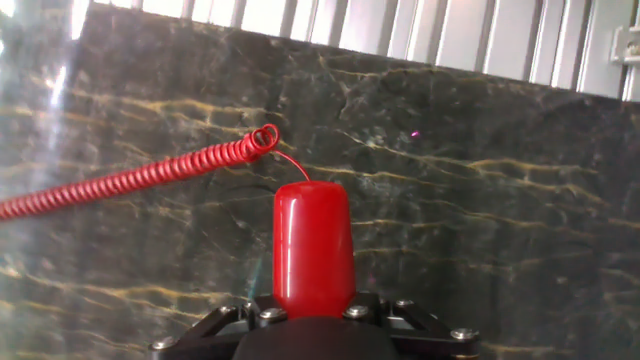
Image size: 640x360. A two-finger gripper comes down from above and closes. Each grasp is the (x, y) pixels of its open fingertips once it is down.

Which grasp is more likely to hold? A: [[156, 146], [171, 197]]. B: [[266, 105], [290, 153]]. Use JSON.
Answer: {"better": "A", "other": "off_balance"}

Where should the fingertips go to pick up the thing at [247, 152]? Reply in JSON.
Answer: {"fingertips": [[195, 142], [208, 182]]}

